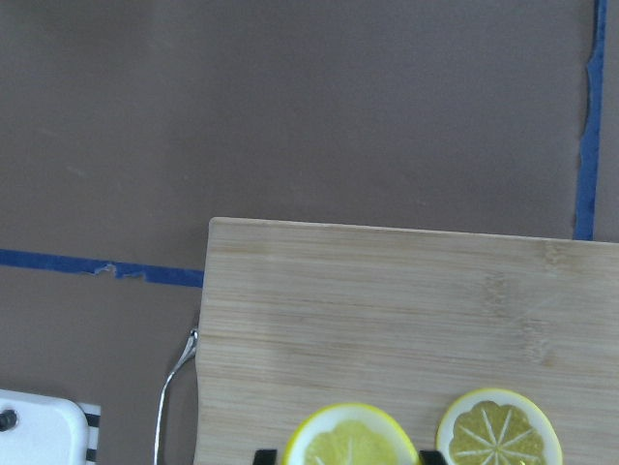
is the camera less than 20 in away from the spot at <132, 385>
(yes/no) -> yes
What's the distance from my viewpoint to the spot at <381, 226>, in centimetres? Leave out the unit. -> 26.2
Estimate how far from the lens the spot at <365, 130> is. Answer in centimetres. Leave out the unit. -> 26.6
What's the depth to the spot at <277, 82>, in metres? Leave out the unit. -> 0.274
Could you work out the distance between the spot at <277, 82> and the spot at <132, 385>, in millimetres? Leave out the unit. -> 203
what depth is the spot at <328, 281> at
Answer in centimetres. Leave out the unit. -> 24.9
